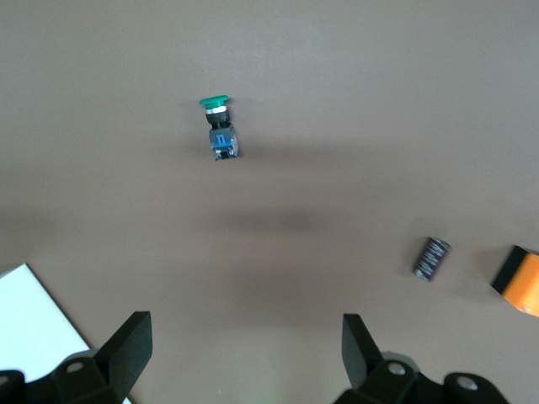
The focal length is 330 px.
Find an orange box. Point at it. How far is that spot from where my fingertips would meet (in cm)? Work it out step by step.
Where the fingertips would meet: at (250, 321), depth ~ 16.4 cm
Orange box: at (521, 282), depth ~ 46.6 cm
Ahead = object depth - fingertip depth = 46.6 - 16.4 = 30.2 cm
Right of the fingertips ~ 37.2 cm
Down from the fingertips ~ 5.5 cm
Total distance = sqrt(ahead**2 + right**2 + down**2) = sqrt(30.2**2 + 37.2**2 + 5.5**2) = 48.2 cm
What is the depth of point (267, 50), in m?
0.418
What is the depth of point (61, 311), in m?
0.545
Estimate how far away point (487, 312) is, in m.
0.533
